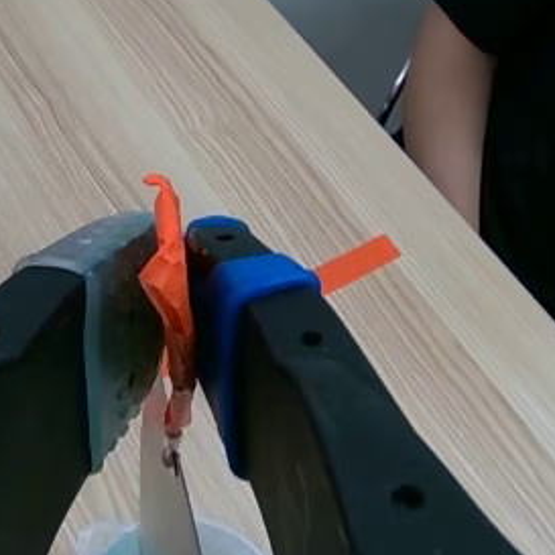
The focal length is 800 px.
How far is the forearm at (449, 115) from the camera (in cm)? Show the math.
Real span: about 7.3 cm
Opposite edges: (406, 112), (485, 119)
Apparent span = sqrt((485 - 406)^2 + (119 - 112)^2) = 79 px
Distance = focal length * real span / apparent span = 800 * 7.3 / 79 = 73.9 cm
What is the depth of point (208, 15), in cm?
64.3
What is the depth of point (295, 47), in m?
0.644
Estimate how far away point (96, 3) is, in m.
0.625
